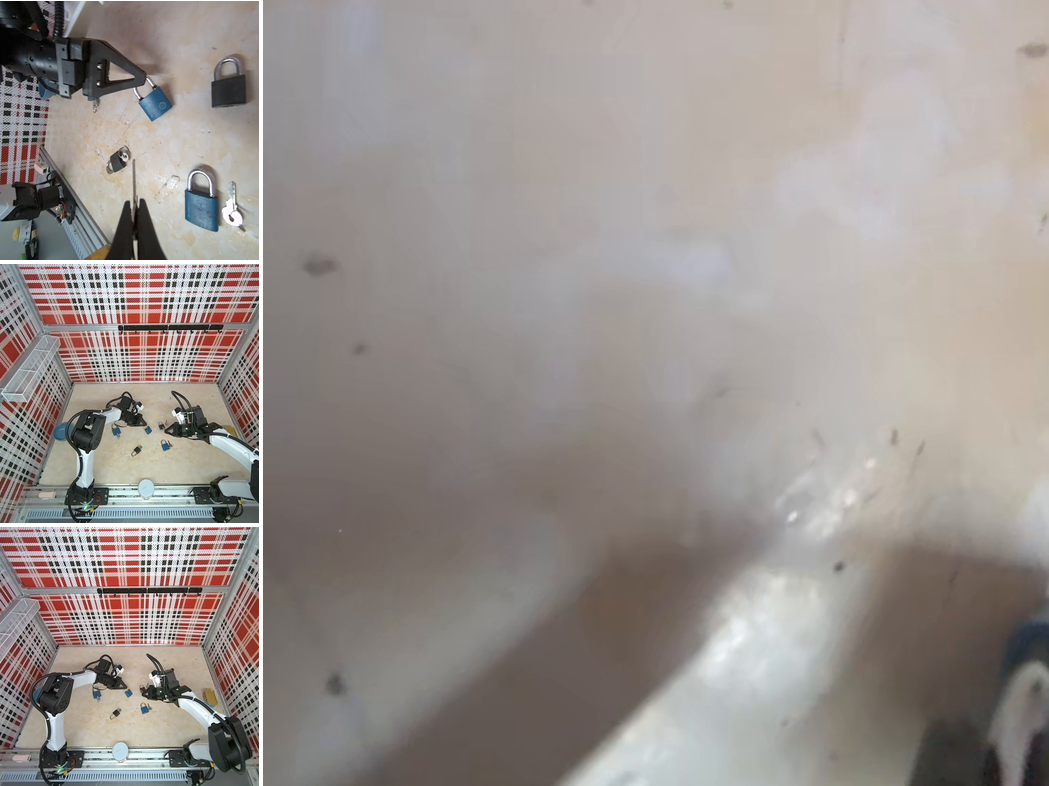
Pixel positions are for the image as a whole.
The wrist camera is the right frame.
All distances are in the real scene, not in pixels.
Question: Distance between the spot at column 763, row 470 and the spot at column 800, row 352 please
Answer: 0.014 m.

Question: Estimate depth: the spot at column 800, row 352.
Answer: 0.113 m.

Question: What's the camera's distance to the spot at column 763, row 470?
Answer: 0.114 m.

